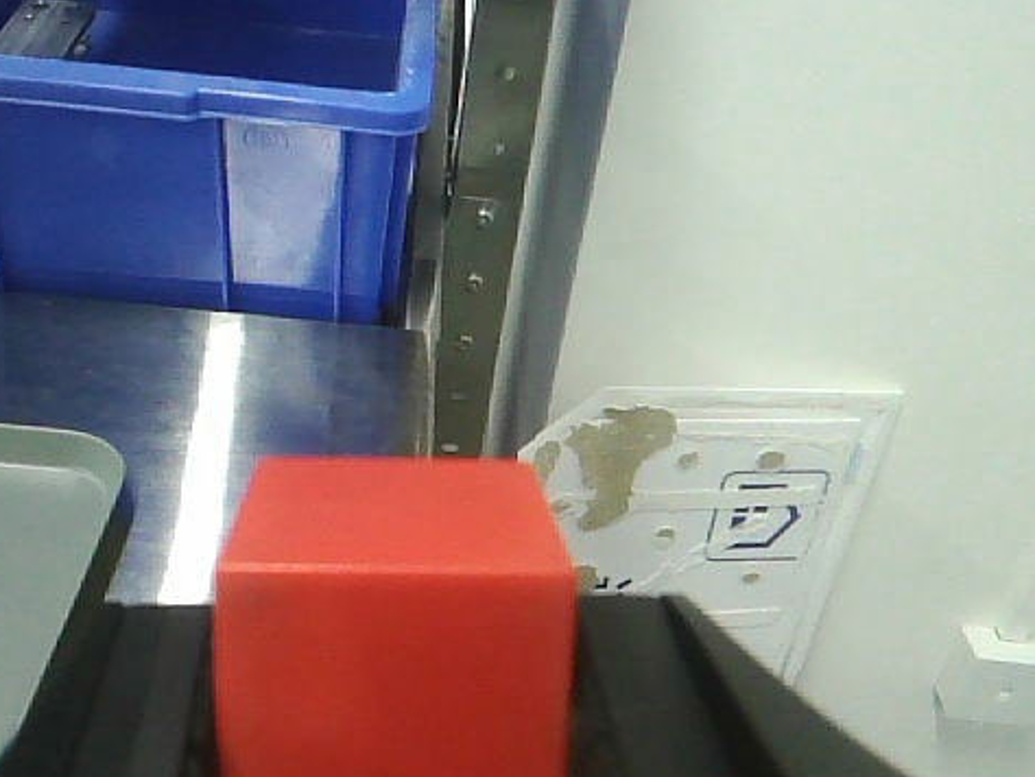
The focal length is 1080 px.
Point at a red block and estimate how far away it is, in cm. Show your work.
Position in the image: (396, 607)
Edges: (216, 668), (570, 672)
Size in pixels = sqrt((570 - 216)^2 + (672 - 668)^2) = 354 px
Real size: about 3.2 cm
Depth = focal length * real size / size in pixels = 1080 * 3.2 / 354 = 9.8 cm
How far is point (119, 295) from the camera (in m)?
0.62
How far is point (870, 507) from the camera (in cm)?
94.4
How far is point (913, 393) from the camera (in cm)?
87.8
